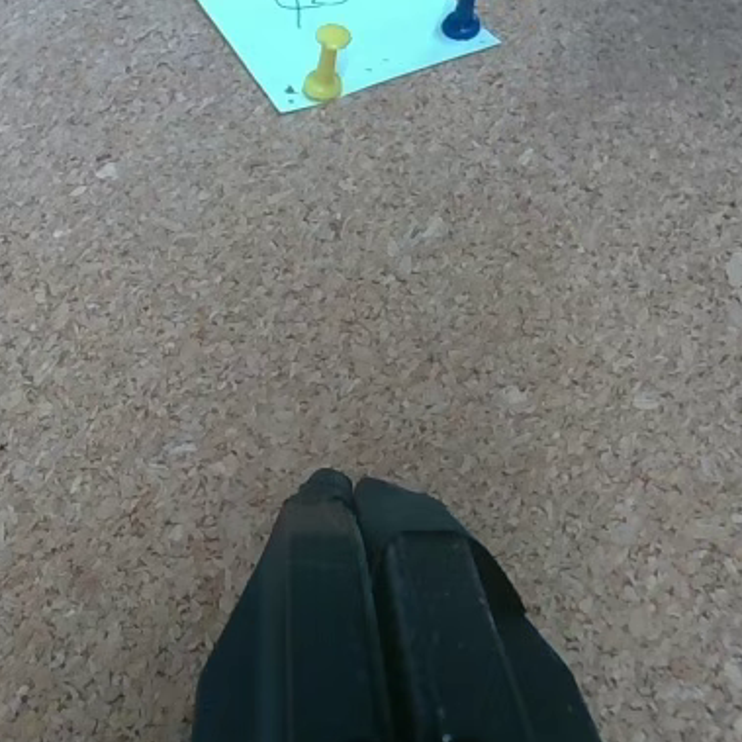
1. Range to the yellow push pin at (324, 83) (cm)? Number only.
15.3
